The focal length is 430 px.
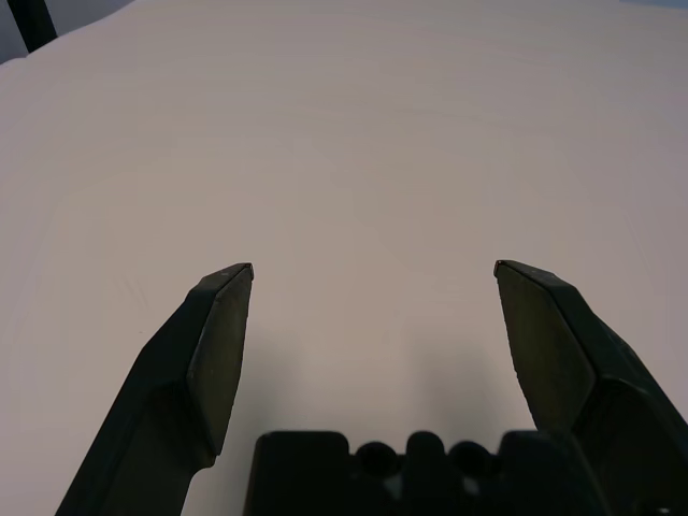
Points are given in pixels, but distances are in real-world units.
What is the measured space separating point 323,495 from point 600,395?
54 mm

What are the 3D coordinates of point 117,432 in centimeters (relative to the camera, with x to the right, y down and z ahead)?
(-3.5, 2.7, 6.5)

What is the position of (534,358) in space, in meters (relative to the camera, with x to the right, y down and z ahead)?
(0.046, 0.024, 0.102)

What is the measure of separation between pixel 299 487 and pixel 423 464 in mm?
17

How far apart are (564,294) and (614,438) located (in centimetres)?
3.1

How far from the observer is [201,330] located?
8.4 centimetres

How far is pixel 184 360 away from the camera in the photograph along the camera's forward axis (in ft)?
0.25

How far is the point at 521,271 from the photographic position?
11.2 cm

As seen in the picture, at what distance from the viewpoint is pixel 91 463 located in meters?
0.06

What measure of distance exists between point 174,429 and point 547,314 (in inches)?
3.21

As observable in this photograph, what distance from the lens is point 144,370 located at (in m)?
0.08

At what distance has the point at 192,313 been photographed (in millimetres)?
90

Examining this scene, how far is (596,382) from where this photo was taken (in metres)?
0.08

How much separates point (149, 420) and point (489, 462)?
0.05 metres

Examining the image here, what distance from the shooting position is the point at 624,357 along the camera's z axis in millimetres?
79

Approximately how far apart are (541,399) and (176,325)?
0.269 ft

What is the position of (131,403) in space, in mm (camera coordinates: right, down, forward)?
(-35, 24, 70)

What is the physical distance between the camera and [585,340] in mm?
84
